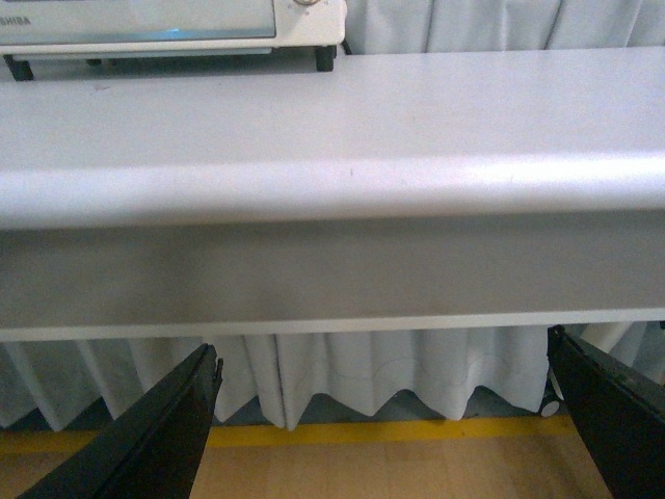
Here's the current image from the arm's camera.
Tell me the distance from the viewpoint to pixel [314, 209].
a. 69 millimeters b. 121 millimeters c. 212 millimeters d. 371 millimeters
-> c. 212 millimeters
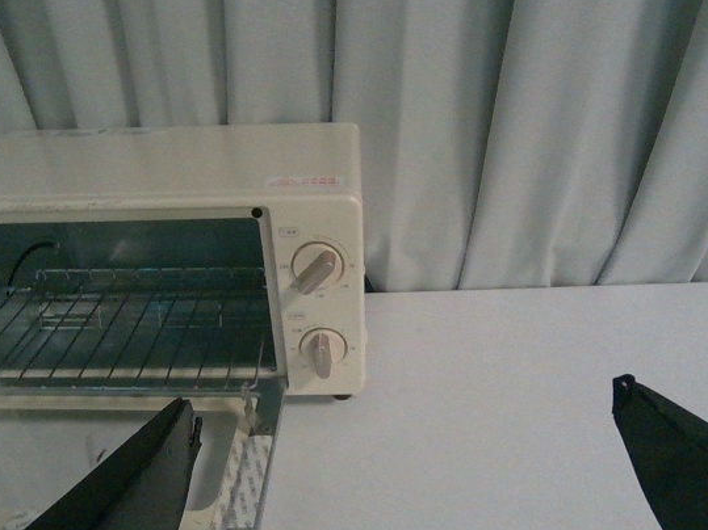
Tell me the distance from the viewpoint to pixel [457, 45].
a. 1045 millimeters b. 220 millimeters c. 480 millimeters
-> c. 480 millimeters
